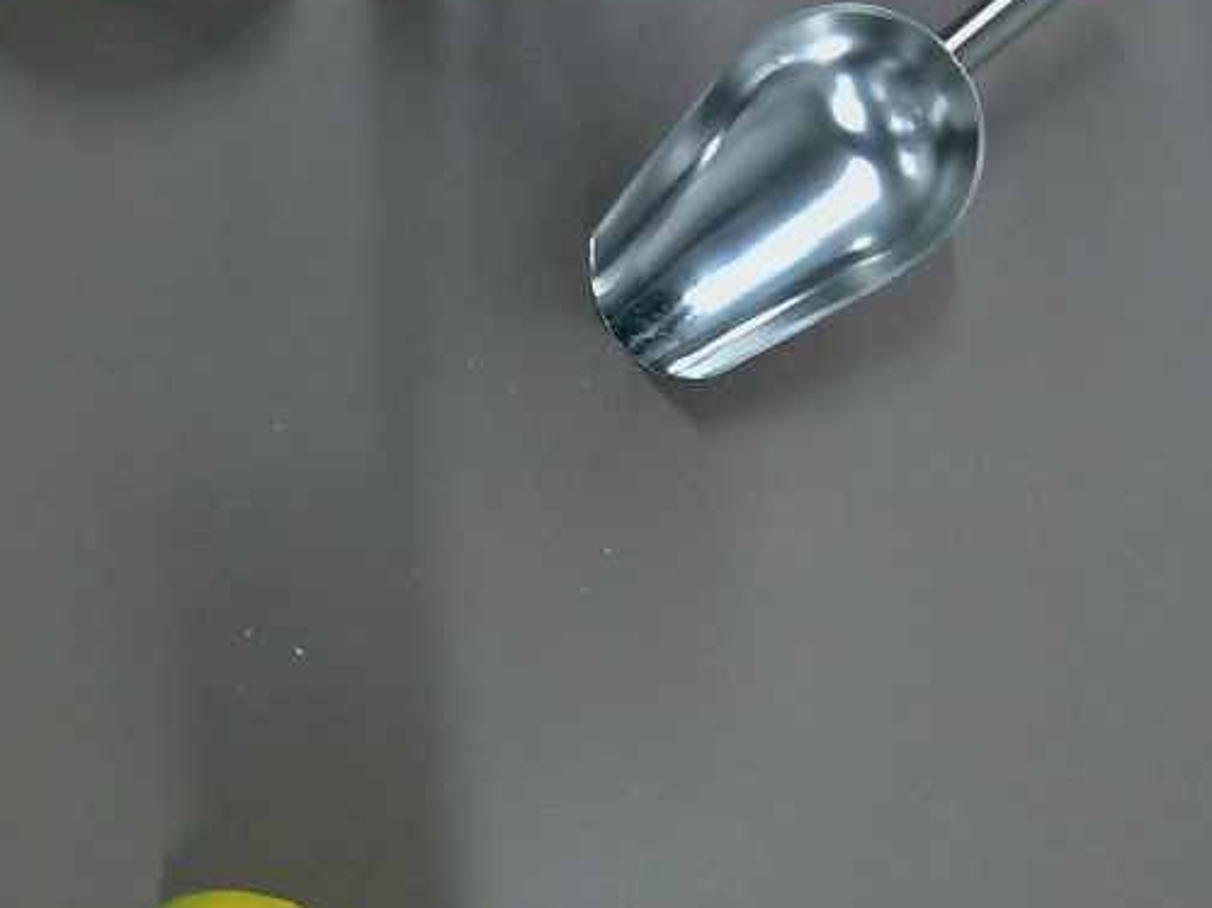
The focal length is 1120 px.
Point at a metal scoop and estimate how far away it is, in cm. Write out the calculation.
Position in the image: (824, 166)
Opposite edges: (786, 17), (974, 185)
Size in pixels = sqrt((974 - 786)^2 + (185 - 17)^2) = 252 px
Real size ≈ 8.8 cm
Depth = focal length * real size / size in pixels = 1120 * 8.8 / 252 = 39.1 cm
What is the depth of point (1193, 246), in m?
0.418
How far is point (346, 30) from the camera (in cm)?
42.6
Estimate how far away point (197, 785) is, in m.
0.400
